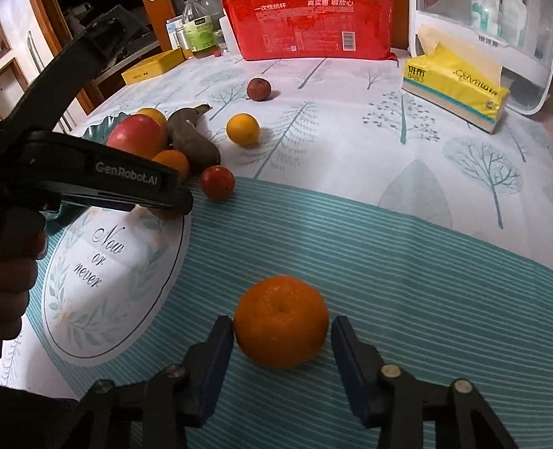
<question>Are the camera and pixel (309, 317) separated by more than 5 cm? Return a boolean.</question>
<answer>true</answer>
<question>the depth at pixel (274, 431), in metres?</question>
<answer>0.101 m</answer>
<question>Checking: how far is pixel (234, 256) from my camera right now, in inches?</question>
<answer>6.7 in</answer>
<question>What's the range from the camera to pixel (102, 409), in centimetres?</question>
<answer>4.8 cm</answer>
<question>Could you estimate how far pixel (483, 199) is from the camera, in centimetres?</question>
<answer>16.3 cm</answer>
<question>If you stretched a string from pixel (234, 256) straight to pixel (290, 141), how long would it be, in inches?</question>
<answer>5.0 in</answer>
